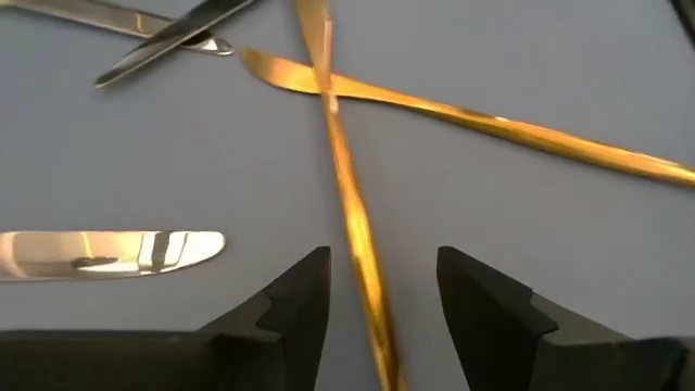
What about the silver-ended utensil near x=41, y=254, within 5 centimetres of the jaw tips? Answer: no
